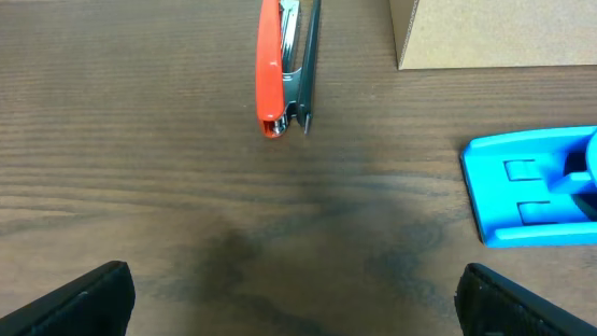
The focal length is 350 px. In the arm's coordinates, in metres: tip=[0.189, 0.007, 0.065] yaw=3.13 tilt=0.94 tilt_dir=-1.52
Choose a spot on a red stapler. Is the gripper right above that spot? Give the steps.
Red stapler: at (283, 85)
Where the gripper would land: (302, 305)
Gap right in the picture ≈ -0.009 m
Gap up in the picture ≈ 0.114 m
Picture right, in the arm's axes = (cos(yaw), sin(yaw)) = (cos(3.13), sin(3.13)) = (-1.000, 0.012)
Picture up, in the arm's axes = (-sin(yaw), cos(yaw)) = (-0.012, -1.000)
Move = gap right × picture right + gap up × picture up = -0.009 × (-1.000, 0.012) + 0.114 × (-0.012, -1.000) = (0.008, -0.114) m
New position = tip + move = (0.189, 0.007) + (0.008, -0.114) = (0.197, -0.107) m
Distance to move = √(0.008² + (-0.114)²) = 0.114 m
Lined up (within 0.02 m)? 0.114 ≥ 0.02, so no
